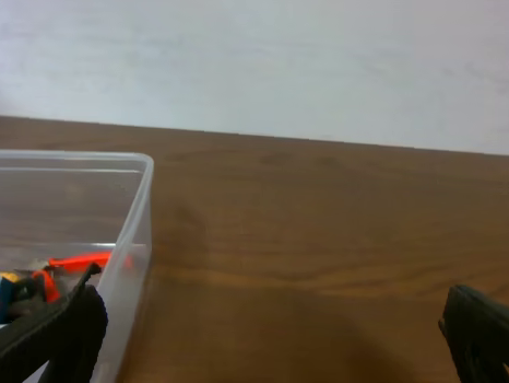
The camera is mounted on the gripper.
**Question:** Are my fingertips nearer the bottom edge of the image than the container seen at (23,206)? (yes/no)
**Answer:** yes

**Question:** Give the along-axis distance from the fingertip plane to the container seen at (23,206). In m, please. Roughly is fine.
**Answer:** ~0.22m

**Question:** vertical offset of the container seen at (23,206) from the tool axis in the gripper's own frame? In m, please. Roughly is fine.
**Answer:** down 0.09m

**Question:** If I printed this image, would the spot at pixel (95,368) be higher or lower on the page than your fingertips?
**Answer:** lower

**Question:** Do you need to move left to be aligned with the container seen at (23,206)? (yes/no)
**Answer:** yes

